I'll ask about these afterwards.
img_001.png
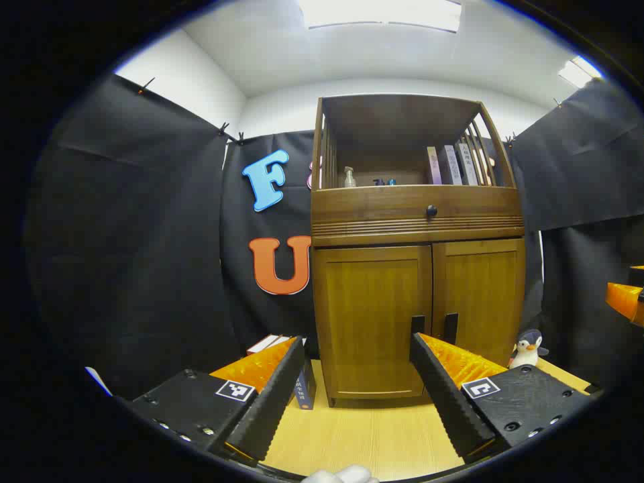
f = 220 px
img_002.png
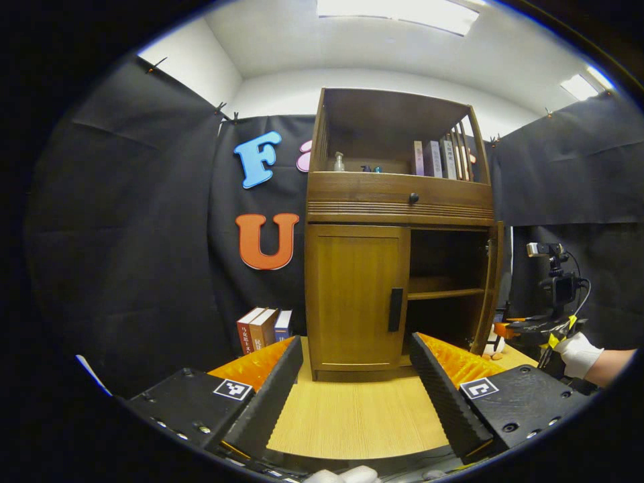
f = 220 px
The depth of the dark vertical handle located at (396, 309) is 0.505 metres.
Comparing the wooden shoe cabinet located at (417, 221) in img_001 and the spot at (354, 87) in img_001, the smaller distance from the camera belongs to the wooden shoe cabinet located at (417, 221) in img_001.
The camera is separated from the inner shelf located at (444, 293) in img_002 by 0.522 metres.
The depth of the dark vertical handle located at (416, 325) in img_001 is 0.408 metres.
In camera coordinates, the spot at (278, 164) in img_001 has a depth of 1.049 metres.
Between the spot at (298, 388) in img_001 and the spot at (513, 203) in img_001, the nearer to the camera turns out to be the spot at (513, 203) in img_001.
